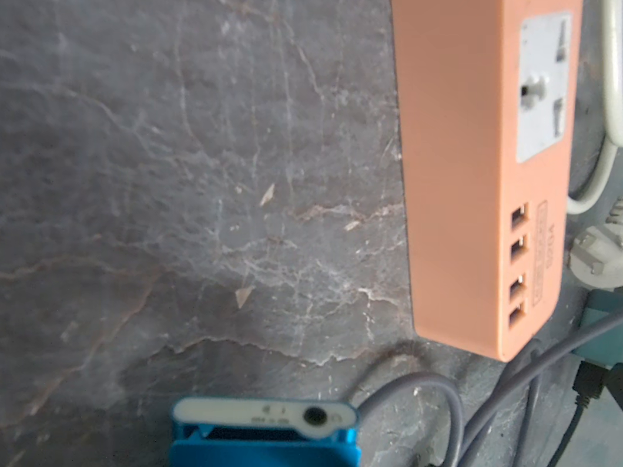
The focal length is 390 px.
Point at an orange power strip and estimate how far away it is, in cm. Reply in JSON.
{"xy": [488, 1], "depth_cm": 9.5}
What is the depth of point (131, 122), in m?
0.076
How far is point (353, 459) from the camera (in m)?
0.081
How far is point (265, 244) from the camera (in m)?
0.101
